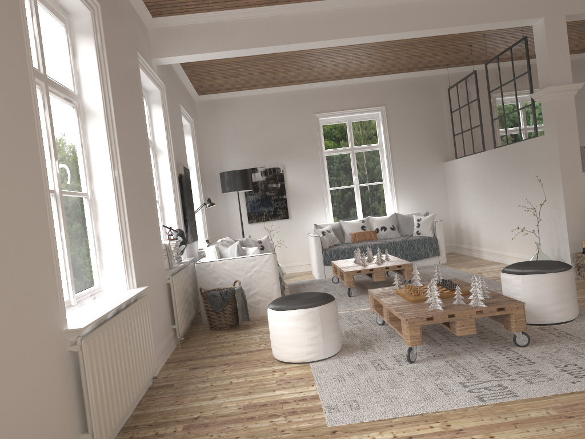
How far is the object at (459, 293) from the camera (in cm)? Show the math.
Endpoints: (457, 284), (465, 304)
True span ≈ 14.4 cm
Apparent span = √((465 − 457)² + (304 − 284)²) = 22 px
Focal length ≈ 510 px
Depth = focal length × true span ÷ apparent span = 510 × 14.4 ÷ 22 = 333.8 cm
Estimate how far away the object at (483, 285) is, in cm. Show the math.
Endpoints: (479, 276), (491, 298)
True span ≈ 17.0 cm
Apparent span = √((491 − 479)² + (298 − 276)²) = 25 px
Depth = focal length × true span ÷ apparent span = 510 × 17.0 ÷ 25 = 346.8 cm
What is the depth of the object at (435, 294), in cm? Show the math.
Endpoints: (431, 278), (443, 310)
True span ≈ 22.1 cm
Apparent span = √((443 − 431)² + (310 − 278)²) = 34 px
Depth = focal length × true span ÷ apparent span = 510 × 22.1 ÷ 34 = 331.5 cm
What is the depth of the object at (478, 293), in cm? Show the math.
Endpoints: (473, 275), (482, 306)
True span ≈ 21.4 cm
Apparent span = √((482 − 473)² + (306 − 275)²) = 32 px
Depth = focal length × true span ÷ apparent span = 510 × 21.4 ÷ 32 = 341.1 cm
